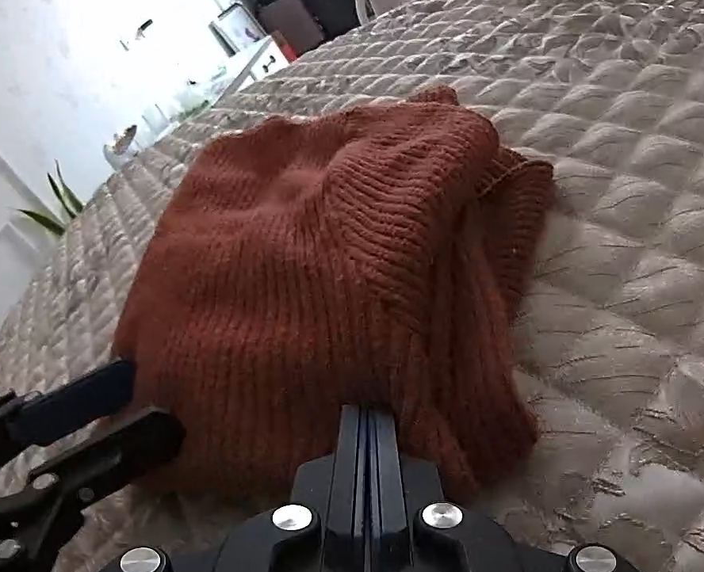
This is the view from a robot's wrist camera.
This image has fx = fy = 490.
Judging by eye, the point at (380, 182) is 165 mm from the camera.
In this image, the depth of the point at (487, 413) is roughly 117 mm.
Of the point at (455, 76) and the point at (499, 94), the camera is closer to the point at (499, 94).
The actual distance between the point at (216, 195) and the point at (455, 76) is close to 171 mm.
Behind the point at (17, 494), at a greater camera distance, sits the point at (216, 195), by 129 mm.
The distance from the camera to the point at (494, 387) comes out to 119 mm.
